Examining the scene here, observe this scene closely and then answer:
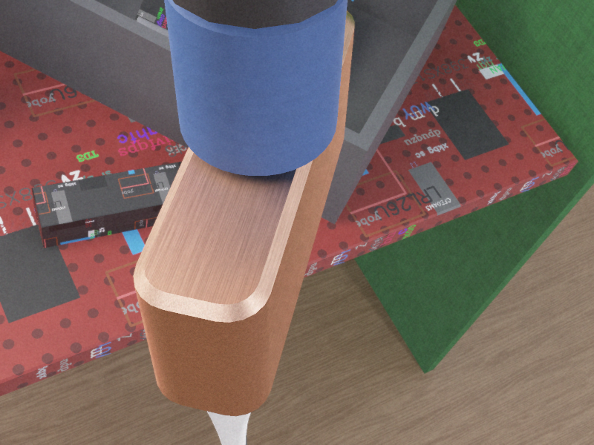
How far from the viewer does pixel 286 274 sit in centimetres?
23.7

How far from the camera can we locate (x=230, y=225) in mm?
225

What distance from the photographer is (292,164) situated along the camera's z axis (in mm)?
231

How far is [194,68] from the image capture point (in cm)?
20.8

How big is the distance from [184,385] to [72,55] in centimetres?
62.6

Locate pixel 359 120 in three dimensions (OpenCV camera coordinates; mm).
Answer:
(67, -109, 892)

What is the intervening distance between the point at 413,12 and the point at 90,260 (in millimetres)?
466

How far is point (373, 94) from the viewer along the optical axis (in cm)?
91.5

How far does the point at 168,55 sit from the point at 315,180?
51.2 cm

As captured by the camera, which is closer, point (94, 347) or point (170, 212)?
point (170, 212)

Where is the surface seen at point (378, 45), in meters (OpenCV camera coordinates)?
(0.093, -0.202, 0.957)

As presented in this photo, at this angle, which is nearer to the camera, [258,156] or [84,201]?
[258,156]

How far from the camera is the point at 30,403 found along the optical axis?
1309 millimetres

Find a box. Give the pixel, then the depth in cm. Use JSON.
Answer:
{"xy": [102, 204], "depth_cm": 73.7}

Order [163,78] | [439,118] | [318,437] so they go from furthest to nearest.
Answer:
[318,437] > [439,118] > [163,78]

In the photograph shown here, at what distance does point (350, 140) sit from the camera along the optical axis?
0.721 metres

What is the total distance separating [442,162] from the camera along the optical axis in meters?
0.887

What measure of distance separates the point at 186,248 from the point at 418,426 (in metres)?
1.263
